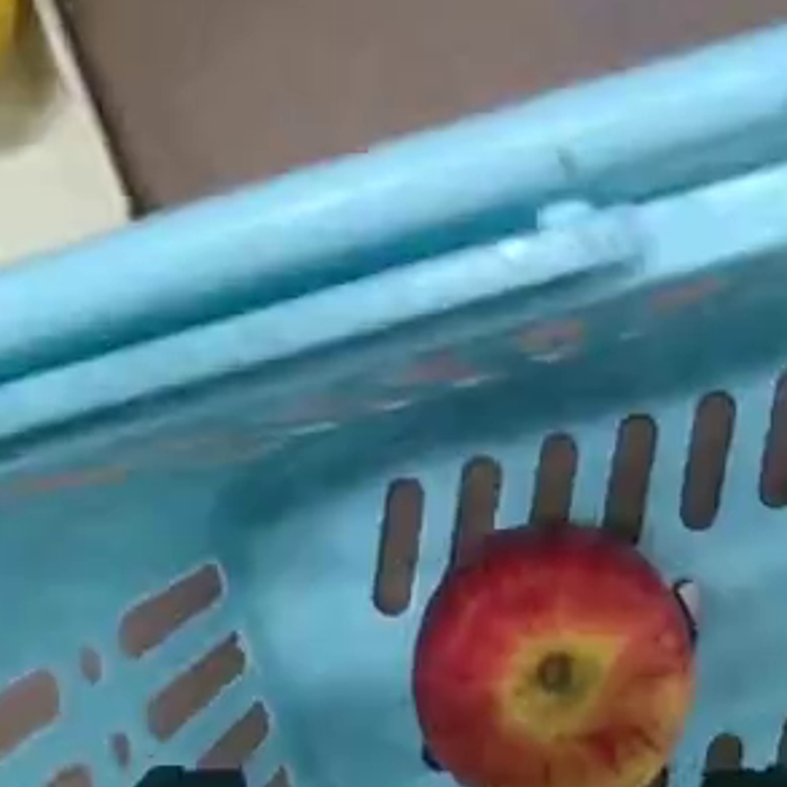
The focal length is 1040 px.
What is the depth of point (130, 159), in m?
0.273
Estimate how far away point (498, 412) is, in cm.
27.9
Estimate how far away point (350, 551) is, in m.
0.285
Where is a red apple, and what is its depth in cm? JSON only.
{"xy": [554, 654], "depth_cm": 23.0}
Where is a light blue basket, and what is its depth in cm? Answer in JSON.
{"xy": [106, 508], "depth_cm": 21.2}
